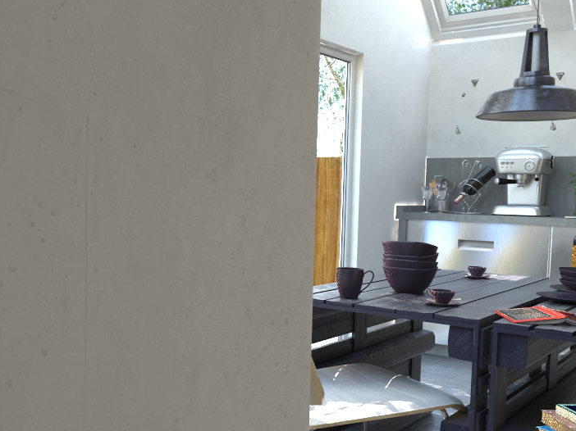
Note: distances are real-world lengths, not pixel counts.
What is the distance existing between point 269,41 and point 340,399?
2032mm

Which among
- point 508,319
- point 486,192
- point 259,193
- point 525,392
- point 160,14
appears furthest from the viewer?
point 486,192

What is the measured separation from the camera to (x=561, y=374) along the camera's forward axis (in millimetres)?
3186

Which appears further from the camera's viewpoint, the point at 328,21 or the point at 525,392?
the point at 328,21

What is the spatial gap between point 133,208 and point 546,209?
17.0ft

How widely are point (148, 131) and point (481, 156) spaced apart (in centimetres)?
549

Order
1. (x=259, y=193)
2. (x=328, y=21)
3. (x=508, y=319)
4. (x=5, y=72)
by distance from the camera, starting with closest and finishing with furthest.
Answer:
(x=5, y=72) → (x=259, y=193) → (x=508, y=319) → (x=328, y=21)

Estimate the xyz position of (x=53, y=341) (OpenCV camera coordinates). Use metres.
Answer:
(-0.19, 0.10, 0.55)

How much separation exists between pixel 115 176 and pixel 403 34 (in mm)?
5262

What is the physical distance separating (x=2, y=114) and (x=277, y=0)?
404mm

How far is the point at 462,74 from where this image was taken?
19.5ft

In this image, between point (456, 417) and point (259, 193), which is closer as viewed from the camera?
point (259, 193)

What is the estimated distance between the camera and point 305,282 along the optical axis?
2.94 ft

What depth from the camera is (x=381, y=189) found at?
17.7 ft

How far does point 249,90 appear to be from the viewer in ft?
2.55

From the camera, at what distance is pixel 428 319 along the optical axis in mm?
2500

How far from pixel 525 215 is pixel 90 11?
522 cm

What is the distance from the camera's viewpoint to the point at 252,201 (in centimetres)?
79

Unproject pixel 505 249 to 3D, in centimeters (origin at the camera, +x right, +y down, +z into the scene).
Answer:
(145, 24, 526)

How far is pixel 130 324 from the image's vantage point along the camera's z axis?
24.8 inches

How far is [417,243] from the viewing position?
115 inches

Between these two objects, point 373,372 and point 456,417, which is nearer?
point 456,417

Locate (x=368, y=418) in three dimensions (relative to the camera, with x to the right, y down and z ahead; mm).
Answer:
(248, 660, 2388)
